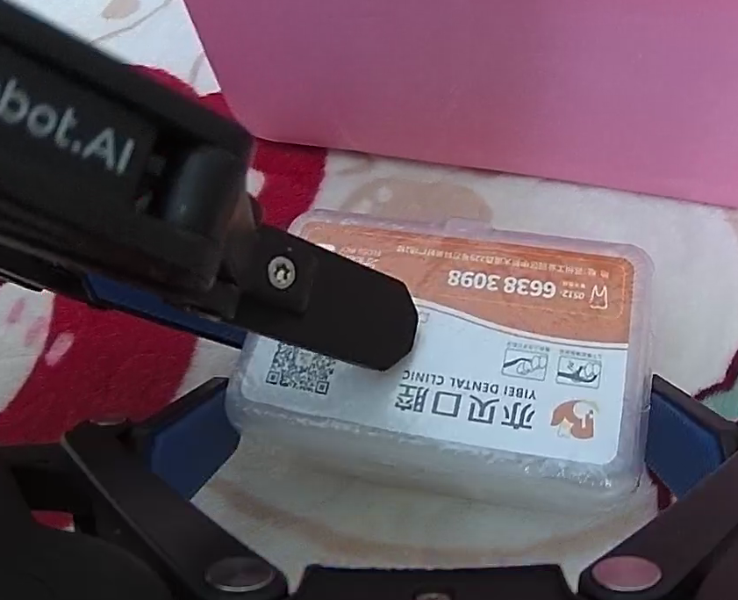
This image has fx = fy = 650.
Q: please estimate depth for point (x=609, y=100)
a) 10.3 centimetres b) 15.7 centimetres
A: b
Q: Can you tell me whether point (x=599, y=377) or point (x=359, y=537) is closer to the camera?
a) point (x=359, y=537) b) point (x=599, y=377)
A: b
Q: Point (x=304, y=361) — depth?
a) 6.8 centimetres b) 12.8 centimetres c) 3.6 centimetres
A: b
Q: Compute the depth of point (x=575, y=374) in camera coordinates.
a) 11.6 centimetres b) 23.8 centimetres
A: a
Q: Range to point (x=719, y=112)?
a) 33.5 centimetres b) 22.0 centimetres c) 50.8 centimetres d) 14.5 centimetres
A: d
